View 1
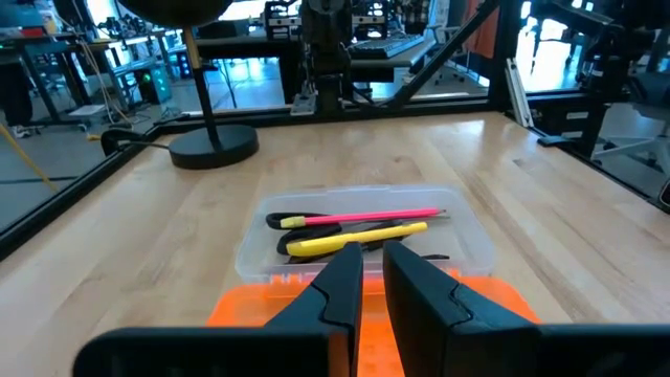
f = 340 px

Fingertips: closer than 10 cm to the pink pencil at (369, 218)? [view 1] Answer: No
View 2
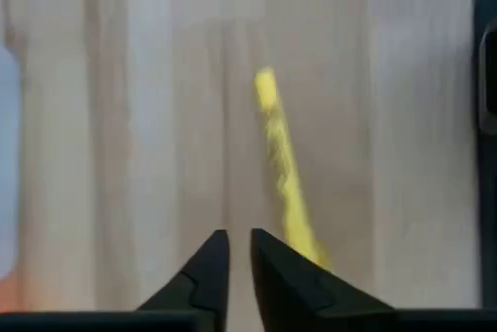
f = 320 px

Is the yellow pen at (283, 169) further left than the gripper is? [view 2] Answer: No
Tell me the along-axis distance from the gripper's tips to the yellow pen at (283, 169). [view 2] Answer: Approx. 6.0 cm
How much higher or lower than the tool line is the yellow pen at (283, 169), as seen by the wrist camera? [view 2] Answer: Up by 0.6 cm
